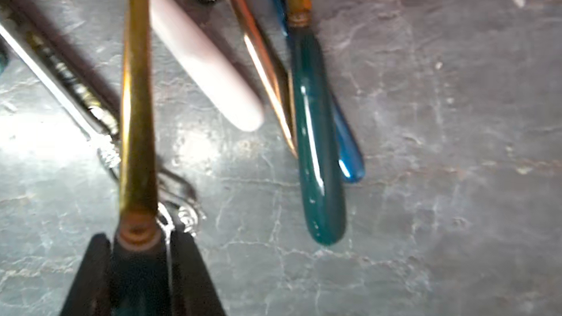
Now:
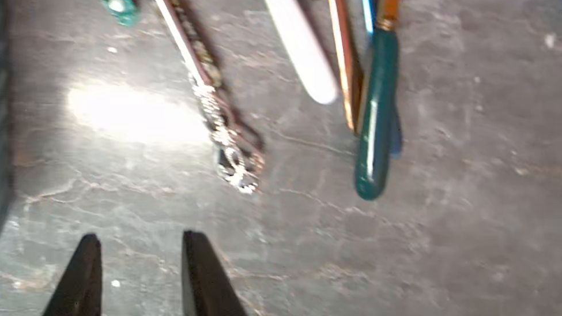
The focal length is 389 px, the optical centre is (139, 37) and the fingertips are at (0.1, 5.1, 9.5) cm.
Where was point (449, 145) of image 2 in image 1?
[424, 153]
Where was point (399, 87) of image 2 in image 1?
[342, 95]
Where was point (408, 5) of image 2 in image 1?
out of view
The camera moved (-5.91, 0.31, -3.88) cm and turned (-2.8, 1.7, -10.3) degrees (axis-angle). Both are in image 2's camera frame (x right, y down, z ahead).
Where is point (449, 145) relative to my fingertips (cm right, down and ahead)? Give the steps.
In image 1: (424, 153)
Lens distortion: small
Corrected for the turn = (424, 153) rotated by (2.8, -1.7, 10.3) degrees = (380, 177)
Disparity in x = 380 - 449 = -69 px
Pixels from centre = 380 - 139 = 241 px
Depth = (focal length · move right - pixels from centre · move ahead) / disparity = (389 · (-5.91) - 241 · (-3.88)) / (-69) = (-2298.99 - (-935.08)) / (-69) = -1363.91 / (-69) = 19.8 cm
Right of the camera ≈ 15.9 cm
Down from the camera ≈ 5.1 cm
Offset = (right, down, depth) - fingertips = (15.9, 5.1, 19.8) - (0.1, 5.1, 9.5) = (15.8, 0.0, 10.3) cm
Would the fingertips close on that exact spot? no
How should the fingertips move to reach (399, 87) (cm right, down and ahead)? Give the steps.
In image 1: (342, 95)
Lens distortion: small
Corrected for the turn = (342, 95) rotated by (2.8, -1.7, 10.3) degrees = (314, 109)
Disparity in x = 314 - 399 = -85 px
Pixels from centre = 314 - 139 = 175 px
Depth = (focal length · move right - pixels from centre · move ahead) / disparity = (389 · (-5.91) - 175 · (-3.88)) / (-85) = (-2298.99 - (-679)) / (-85) = -1619.99 / (-85) = 19.1 cm
Right of the camera ≈ 12.8 cm
Down from the camera ≈ 2.3 cm
Offset = (right, down, depth) - fingertips = (12.8, 2.3, 19.1) - (0.1, 5.1, 9.5) = (12.7, -2.8, 9.6) cm
Would the fingertips close on that exact spot? no
